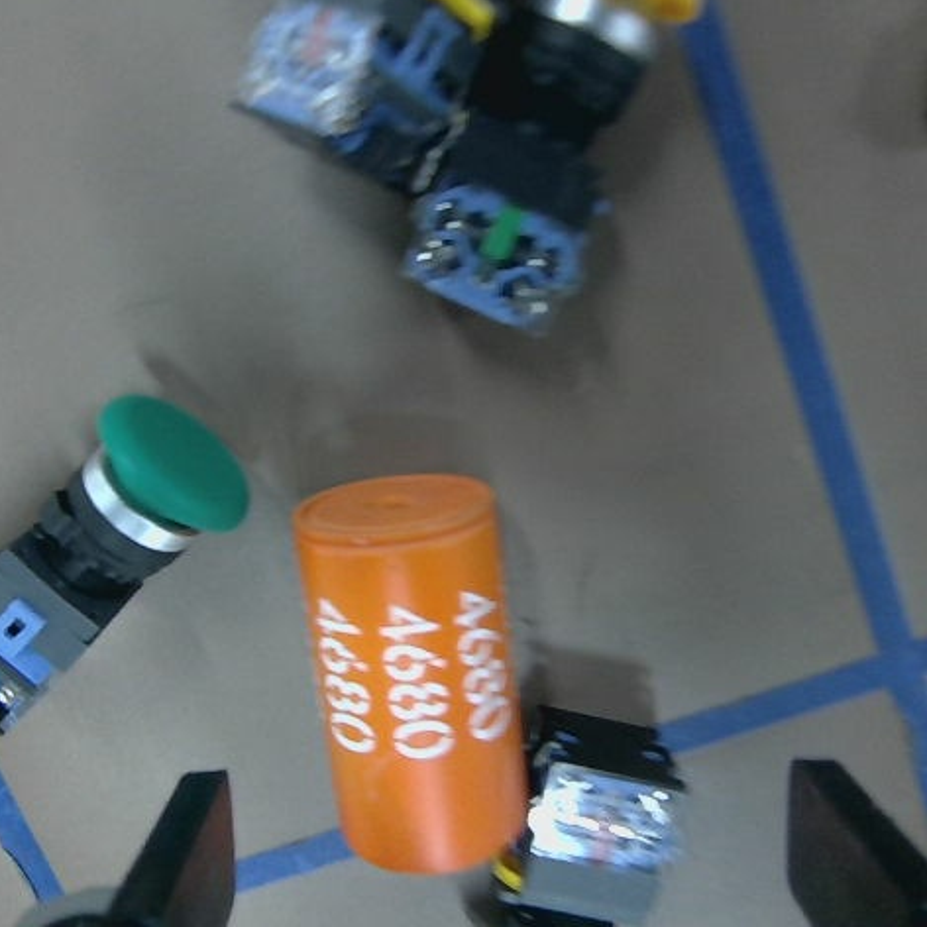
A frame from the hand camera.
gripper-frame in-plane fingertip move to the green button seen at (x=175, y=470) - left 0.067 m, up 0.051 m
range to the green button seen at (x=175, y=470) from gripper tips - 0.093 m
